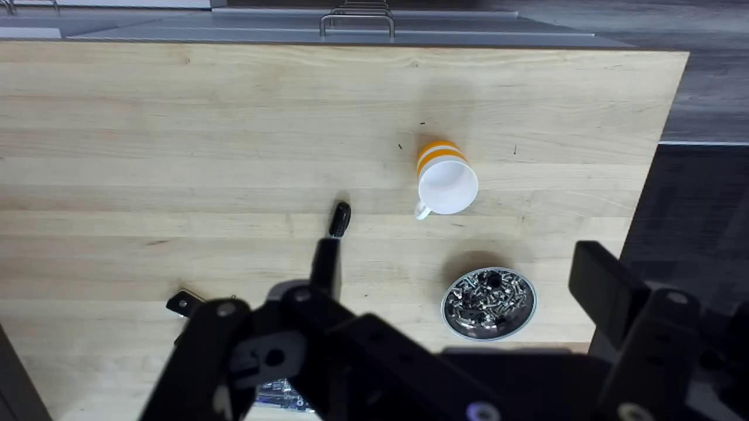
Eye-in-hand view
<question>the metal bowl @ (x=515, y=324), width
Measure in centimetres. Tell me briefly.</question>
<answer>From the image, the width of the metal bowl @ (x=515, y=324) is estimated at 14.7 centimetres.</answer>
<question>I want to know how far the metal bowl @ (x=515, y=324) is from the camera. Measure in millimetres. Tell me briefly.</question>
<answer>Along the camera's viewing axis, the metal bowl @ (x=515, y=324) is 696 millimetres out.</answer>
